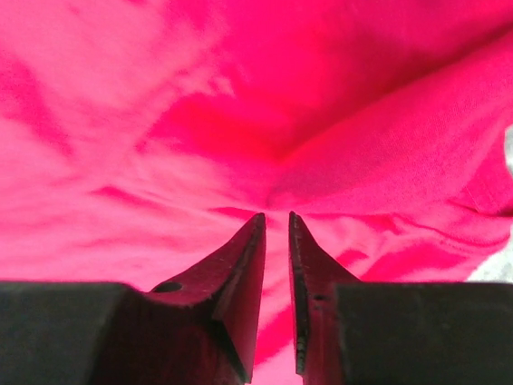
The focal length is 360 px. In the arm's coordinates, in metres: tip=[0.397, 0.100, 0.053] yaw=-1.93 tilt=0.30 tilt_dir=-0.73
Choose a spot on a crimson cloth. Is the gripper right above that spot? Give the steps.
Crimson cloth: at (176, 99)
Where the gripper would land: (272, 190)
Offset right in the picture ≈ -0.040 m
Offset up in the picture ≈ 0.043 m
Picture right, in the arm's axes = (cos(yaw), sin(yaw)) = (cos(-1.93), sin(-1.93)) = (-0.352, -0.936)
Picture up, in the arm's axes = (-sin(yaw), cos(yaw)) = (0.936, -0.352)
Move = offset right · picture right + offset up · picture up = -0.040 · (-0.352, -0.936) + 0.043 · (0.936, -0.352) = (0.054, 0.022) m
Target = tip + move = (0.397, 0.100) + (0.054, 0.022) = (0.451, 0.122) m
Distance to move = √(0.054² + 0.022²) = 0.058 m
Lined up (within 0.02 m)? 0.058 ≥ 0.02, so no
